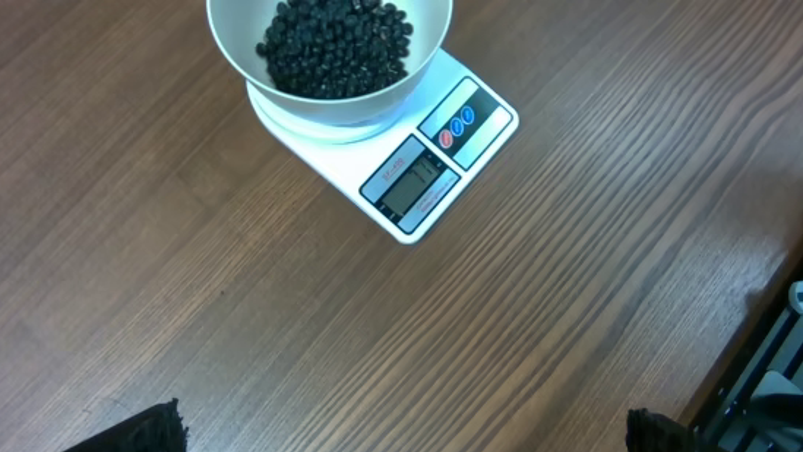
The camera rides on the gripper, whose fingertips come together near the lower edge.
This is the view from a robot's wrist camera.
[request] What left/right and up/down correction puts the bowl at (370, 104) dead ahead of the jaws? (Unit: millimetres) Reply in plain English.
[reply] 30 mm to the left and 29 mm up in the gripper's own frame.
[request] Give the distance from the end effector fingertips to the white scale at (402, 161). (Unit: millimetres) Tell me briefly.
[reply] approx 312 mm
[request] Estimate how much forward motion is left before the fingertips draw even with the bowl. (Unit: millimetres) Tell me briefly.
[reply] Approx. 264 mm.
